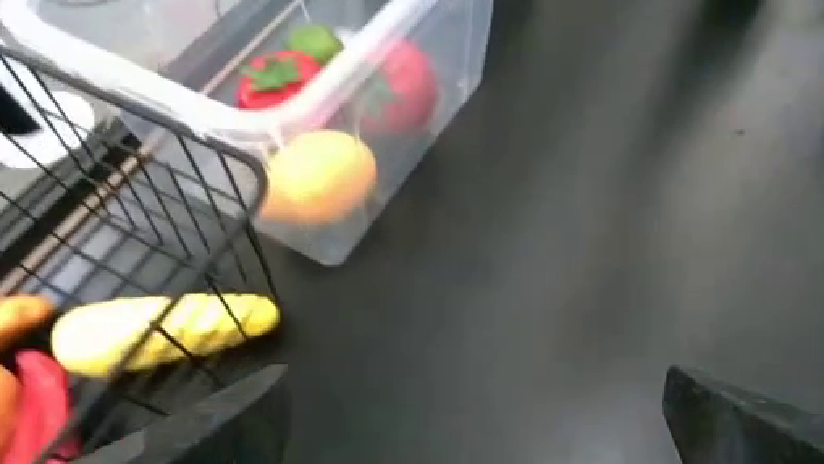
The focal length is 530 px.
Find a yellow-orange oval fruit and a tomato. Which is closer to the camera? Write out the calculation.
Yellow-orange oval fruit: at (320, 168), depth ≈ 27.1 cm
Tomato: at (399, 104), depth ≈ 30.9 cm
Compare the depths: 27.1 < 30.9
Closer: yellow-orange oval fruit
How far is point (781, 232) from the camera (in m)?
0.35
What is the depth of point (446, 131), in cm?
40.3
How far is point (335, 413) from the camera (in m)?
0.30
